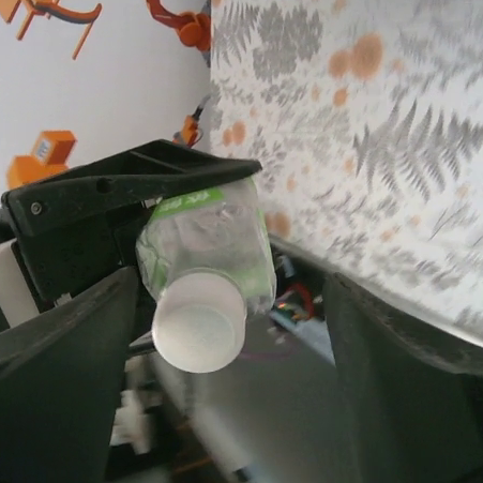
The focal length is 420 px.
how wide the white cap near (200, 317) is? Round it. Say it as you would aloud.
three centimetres
